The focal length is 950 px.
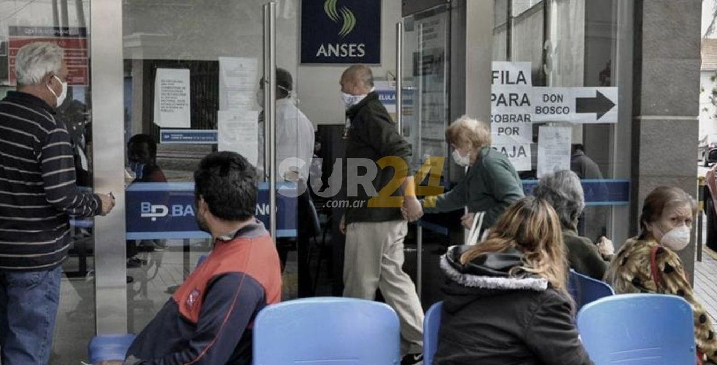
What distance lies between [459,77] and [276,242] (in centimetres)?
164

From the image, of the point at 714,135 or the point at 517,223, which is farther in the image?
the point at 714,135

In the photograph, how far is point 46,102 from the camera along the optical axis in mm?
4433

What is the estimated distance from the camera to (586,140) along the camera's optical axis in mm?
6539

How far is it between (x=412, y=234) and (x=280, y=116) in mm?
1724

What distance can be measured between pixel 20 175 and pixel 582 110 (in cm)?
379

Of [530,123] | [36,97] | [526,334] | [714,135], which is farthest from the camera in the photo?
[714,135]

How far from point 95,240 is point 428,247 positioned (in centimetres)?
241

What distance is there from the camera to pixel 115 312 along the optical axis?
546cm

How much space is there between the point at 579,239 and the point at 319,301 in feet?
5.61

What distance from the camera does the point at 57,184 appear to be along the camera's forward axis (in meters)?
4.23

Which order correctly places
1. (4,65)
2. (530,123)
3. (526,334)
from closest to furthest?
(526,334) → (4,65) → (530,123)

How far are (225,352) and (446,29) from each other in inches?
145

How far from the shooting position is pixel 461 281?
10.3 ft

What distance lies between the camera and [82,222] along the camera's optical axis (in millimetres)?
5410

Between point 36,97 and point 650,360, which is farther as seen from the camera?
point 36,97

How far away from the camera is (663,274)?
12.9ft

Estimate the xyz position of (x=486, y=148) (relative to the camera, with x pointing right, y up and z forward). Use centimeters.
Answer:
(76, 20, 562)

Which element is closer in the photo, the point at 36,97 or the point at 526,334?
the point at 526,334

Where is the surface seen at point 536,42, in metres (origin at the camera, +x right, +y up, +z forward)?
(1.21, 0.95, 6.43)

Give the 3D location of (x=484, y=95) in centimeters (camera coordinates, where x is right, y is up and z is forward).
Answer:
(82, 57, 620)

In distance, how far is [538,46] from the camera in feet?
21.1

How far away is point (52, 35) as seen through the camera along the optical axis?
532 cm
